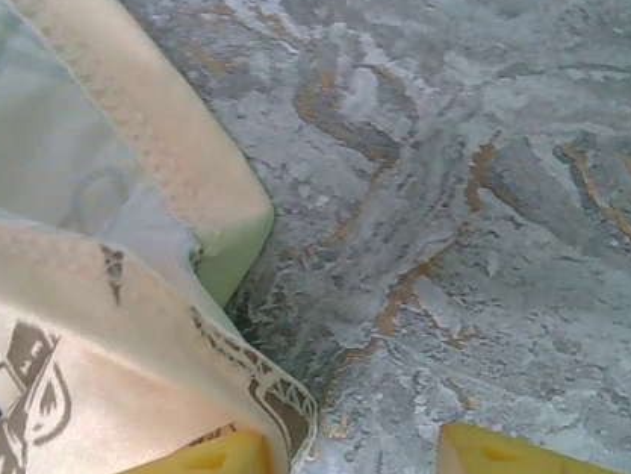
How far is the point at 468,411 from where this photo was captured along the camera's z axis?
125 mm

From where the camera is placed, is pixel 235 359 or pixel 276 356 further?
pixel 276 356

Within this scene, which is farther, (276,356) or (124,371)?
(276,356)

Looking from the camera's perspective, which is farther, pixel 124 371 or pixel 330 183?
pixel 330 183

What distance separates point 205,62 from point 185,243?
0.04 meters

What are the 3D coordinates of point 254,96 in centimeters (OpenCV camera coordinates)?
(-1.3, -3.0, 12.6)

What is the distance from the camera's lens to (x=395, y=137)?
12.2 cm

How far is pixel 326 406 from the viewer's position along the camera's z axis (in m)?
0.13

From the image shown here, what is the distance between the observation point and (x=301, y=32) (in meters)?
0.12

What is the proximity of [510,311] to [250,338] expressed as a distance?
57 millimetres

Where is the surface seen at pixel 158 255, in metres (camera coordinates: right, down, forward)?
(-0.030, 0.003, 0.115)

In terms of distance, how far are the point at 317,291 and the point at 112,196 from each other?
4.7 centimetres

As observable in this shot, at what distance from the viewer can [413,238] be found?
123 millimetres

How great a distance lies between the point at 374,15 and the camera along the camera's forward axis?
0.12 m

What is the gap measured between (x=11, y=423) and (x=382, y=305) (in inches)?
2.97

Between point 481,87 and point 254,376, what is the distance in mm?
71

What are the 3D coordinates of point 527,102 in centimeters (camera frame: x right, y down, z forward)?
(4.2, -2.7, 11.6)

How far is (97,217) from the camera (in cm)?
12.6

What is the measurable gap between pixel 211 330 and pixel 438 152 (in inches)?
2.29

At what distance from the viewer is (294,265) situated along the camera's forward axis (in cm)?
12.9

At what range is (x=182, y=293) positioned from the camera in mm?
100
